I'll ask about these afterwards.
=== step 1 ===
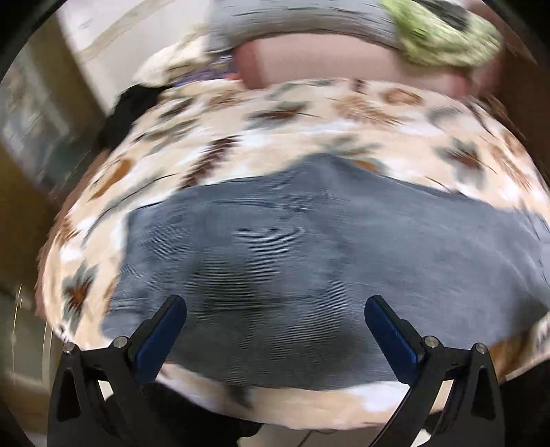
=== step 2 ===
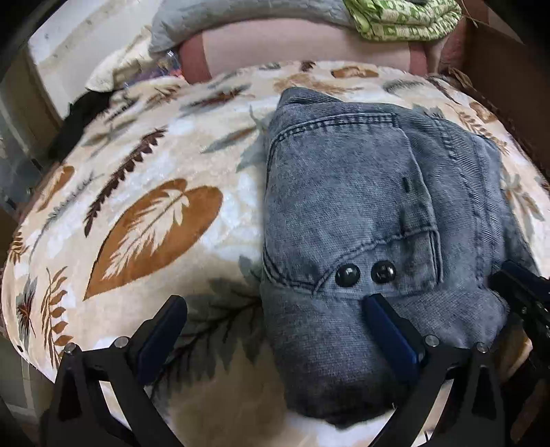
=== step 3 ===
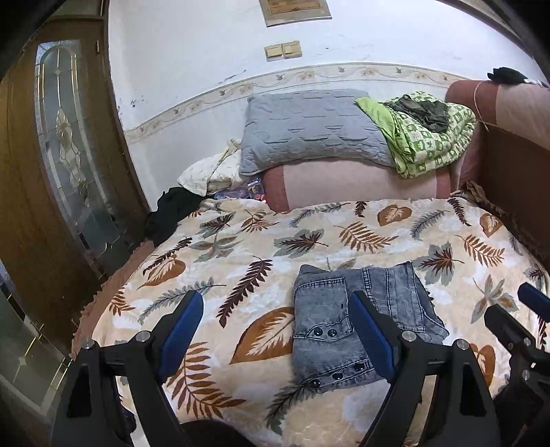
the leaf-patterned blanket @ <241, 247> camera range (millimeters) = 624
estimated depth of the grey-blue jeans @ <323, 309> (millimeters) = 358
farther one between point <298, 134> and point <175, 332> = point <298, 134>
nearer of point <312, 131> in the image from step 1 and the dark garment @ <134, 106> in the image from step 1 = point <312, 131> in the image from step 1
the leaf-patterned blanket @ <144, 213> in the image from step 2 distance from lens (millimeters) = 185
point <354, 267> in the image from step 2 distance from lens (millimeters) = 105
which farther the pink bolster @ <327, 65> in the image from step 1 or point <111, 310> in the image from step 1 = pink bolster @ <327, 65> in the image from step 1
